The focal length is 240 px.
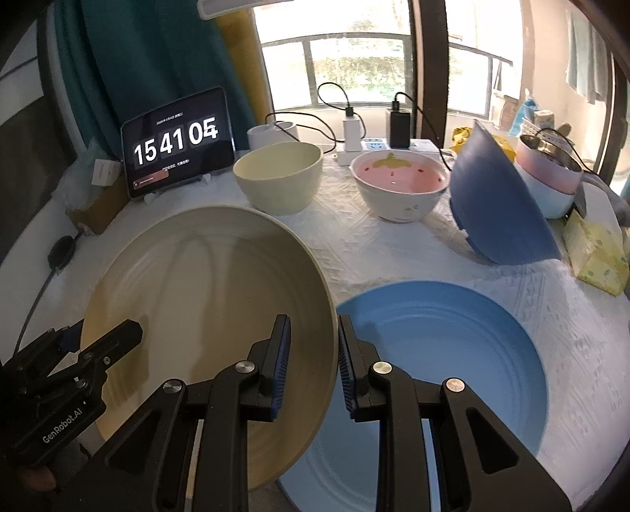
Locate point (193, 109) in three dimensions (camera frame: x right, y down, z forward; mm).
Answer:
(-230, -288, 368)

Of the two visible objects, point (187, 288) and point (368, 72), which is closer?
point (187, 288)

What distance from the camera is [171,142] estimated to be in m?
0.38

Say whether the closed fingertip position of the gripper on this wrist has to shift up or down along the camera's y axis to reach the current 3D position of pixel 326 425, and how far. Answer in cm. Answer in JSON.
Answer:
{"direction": "down", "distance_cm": 7.4}

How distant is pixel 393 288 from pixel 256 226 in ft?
0.35

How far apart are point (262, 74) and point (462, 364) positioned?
51.5 cm

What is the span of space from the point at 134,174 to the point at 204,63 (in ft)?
0.86

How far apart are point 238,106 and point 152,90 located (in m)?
0.21

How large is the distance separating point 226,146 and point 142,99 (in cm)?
25.6

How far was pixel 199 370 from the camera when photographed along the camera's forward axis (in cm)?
13.0

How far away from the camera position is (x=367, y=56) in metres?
1.32

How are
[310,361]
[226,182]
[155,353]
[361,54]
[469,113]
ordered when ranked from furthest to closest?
[469,113] > [361,54] > [226,182] > [155,353] > [310,361]

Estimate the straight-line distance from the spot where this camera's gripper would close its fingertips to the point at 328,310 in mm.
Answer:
20

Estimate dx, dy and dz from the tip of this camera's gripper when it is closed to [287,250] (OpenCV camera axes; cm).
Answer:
(-1.6, -4.0, 1.5)

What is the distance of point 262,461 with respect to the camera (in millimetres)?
83

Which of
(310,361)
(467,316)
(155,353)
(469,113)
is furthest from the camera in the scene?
(469,113)

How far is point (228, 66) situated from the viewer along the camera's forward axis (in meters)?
0.32

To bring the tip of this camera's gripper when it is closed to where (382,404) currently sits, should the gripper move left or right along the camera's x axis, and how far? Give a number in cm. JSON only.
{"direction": "right", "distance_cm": 2.1}

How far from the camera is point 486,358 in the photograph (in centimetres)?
13.7

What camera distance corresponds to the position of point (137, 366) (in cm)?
12.6

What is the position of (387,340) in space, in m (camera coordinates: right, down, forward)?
(0.056, 0.062, 0.167)

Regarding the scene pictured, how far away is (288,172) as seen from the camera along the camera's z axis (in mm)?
347

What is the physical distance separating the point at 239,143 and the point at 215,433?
1.688ft

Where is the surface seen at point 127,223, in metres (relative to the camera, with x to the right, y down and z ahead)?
(-0.347, -0.063, 0.357)

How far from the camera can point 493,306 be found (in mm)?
143

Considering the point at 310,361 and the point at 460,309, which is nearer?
the point at 310,361

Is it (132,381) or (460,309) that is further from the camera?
(460,309)
